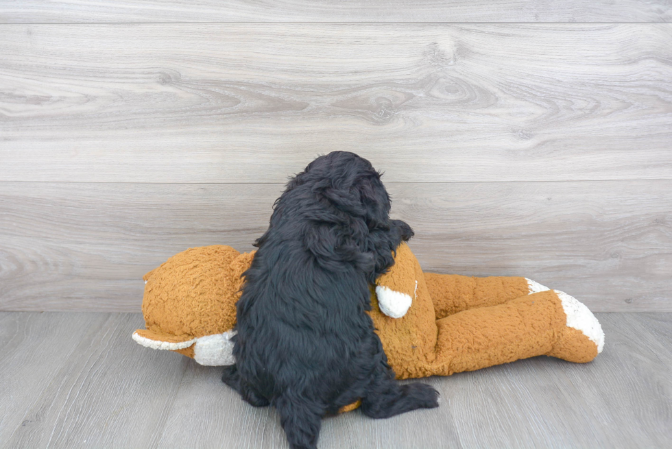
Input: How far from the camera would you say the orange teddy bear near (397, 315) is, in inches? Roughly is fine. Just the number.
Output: 30
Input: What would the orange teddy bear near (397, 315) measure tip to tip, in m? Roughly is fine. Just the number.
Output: 0.60
